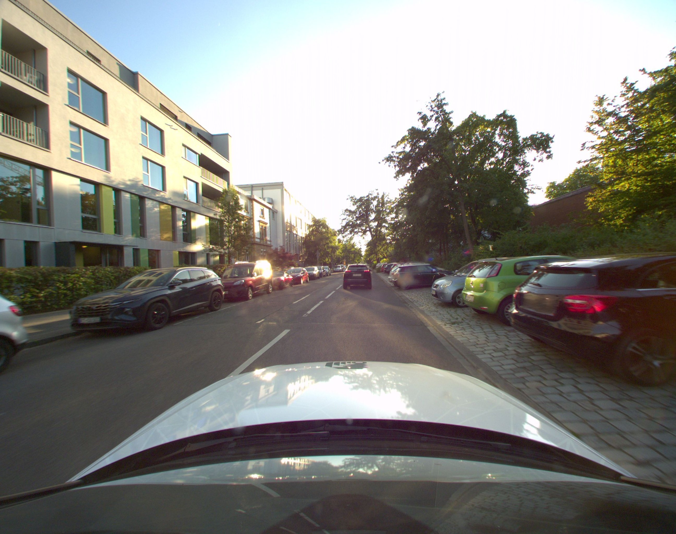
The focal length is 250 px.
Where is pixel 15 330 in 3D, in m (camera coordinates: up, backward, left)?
(-1.03, -4.09, 5.28)

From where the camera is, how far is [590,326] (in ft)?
9.74

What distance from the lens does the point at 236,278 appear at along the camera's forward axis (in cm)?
1196

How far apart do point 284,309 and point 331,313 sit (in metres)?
1.80

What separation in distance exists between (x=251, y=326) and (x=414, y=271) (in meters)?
10.5

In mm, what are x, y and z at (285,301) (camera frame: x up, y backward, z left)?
(-1482, -10556, 2396)

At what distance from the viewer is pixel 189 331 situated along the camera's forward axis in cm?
619

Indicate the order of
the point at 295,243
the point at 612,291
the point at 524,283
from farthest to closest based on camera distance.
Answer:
the point at 295,243 > the point at 524,283 > the point at 612,291

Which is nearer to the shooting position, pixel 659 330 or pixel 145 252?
pixel 659 330

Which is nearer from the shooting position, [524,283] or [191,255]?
[524,283]

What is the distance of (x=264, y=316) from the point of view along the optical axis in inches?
299

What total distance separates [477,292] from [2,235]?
18975 mm

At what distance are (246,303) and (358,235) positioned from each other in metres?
55.1

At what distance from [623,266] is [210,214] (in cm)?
2912

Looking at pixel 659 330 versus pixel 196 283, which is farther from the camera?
pixel 196 283

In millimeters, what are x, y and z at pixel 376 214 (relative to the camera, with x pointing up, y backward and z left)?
(12979, -65048, -8779)

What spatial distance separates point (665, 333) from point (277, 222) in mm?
50571

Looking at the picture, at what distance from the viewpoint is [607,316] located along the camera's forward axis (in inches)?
114

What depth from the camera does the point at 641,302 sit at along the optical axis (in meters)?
2.87

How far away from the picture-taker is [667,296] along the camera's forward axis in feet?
9.48

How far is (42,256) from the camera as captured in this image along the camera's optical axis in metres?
12.5

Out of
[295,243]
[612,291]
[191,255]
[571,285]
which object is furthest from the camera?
[295,243]

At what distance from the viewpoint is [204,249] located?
25120mm
